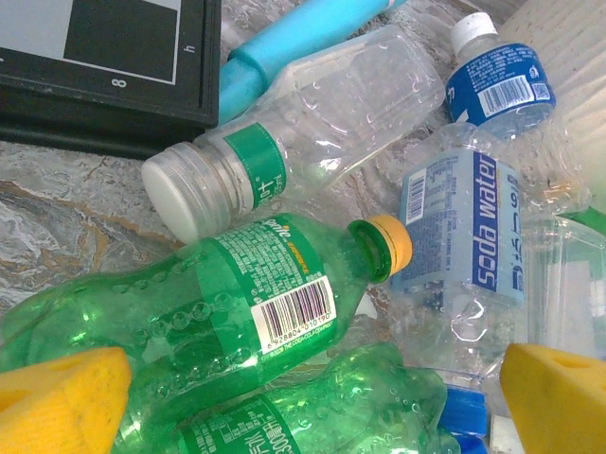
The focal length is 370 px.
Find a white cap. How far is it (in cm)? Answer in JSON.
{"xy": [474, 26], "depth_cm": 26.4}
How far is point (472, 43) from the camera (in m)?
0.264
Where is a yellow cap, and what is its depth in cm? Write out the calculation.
Pixel: (394, 232)
Endpoints: (383, 215), (404, 267)
Apparent size = sqrt((404 - 383)^2 + (267 - 215)^2) = 56 px
Actual size ≈ 2.7 cm
Depth = focal length * actual size / apparent size = 370 * 2.7 / 56 = 17.8 cm
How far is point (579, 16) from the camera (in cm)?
24.9
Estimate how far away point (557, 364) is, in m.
0.075
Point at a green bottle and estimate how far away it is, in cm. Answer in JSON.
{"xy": [213, 321], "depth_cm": 11.6}
